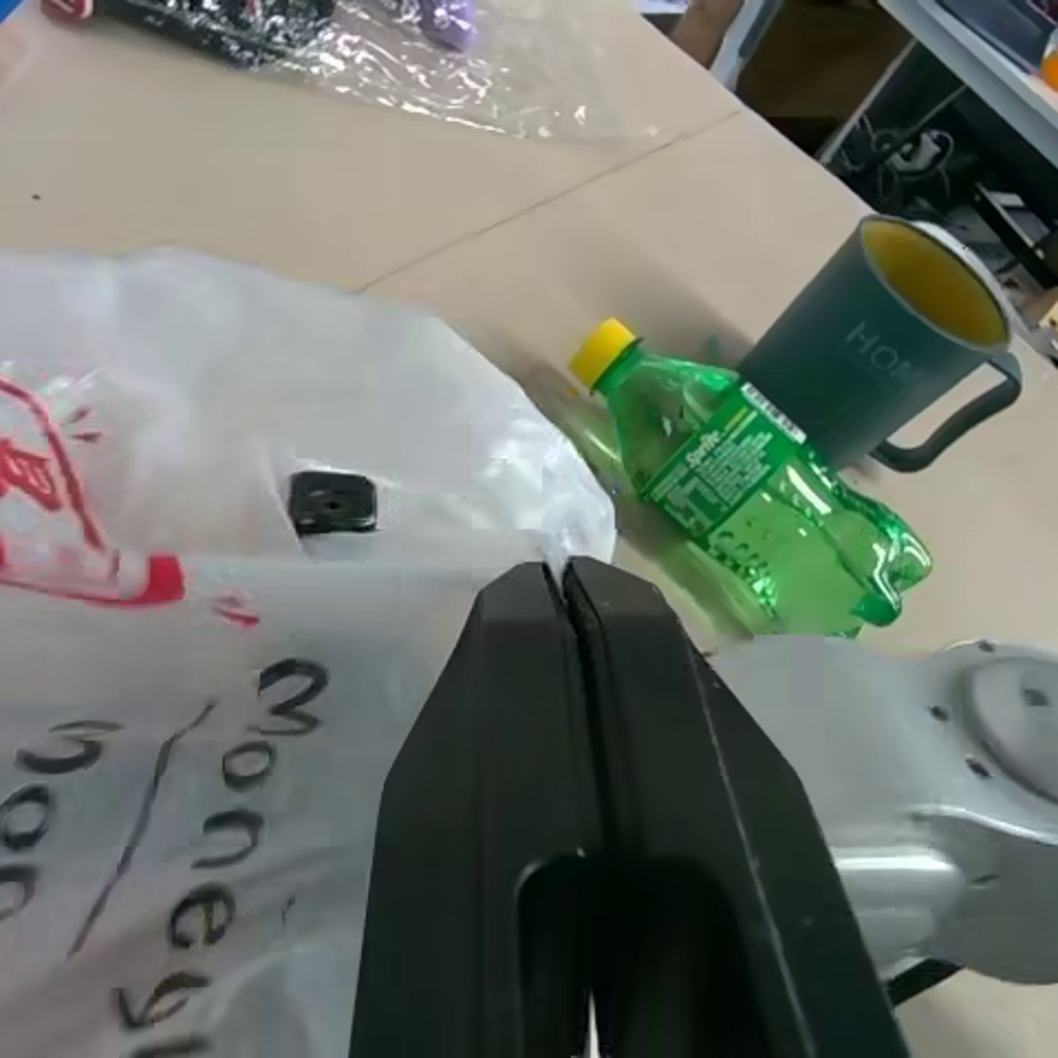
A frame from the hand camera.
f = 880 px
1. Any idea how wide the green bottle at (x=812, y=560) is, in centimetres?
5.4 centimetres
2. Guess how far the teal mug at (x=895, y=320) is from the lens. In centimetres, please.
33.1 centimetres
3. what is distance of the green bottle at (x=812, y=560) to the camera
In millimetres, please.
316 millimetres
